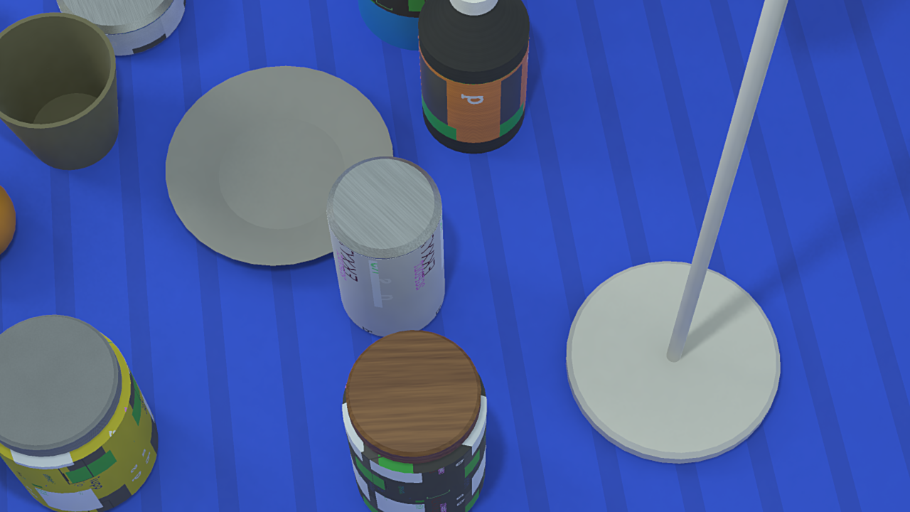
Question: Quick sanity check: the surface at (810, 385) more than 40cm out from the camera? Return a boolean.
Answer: True

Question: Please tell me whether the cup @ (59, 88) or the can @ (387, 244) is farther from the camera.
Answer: The cup.

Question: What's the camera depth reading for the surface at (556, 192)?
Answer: 107.3cm.

